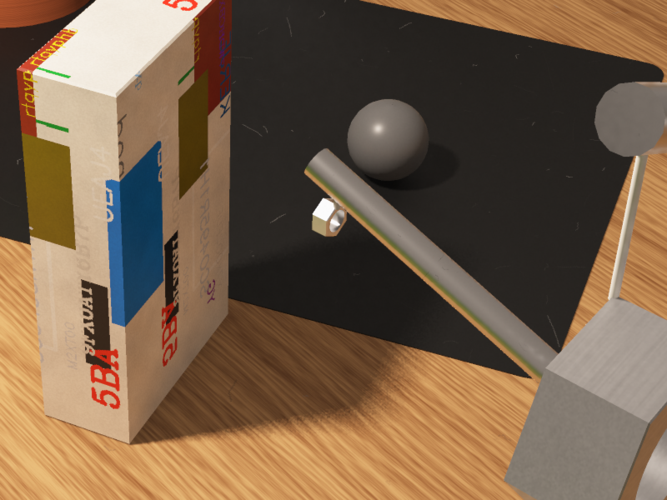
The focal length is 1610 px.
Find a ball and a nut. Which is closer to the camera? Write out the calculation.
Ball: at (388, 140), depth ≈ 76.6 cm
Nut: at (328, 218), depth ≈ 44.9 cm
Depths: 44.9 < 76.6
Answer: nut
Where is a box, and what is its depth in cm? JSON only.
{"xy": [127, 202], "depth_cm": 57.3}
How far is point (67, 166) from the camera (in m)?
0.567
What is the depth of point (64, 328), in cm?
61.6
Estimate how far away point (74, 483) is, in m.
0.622
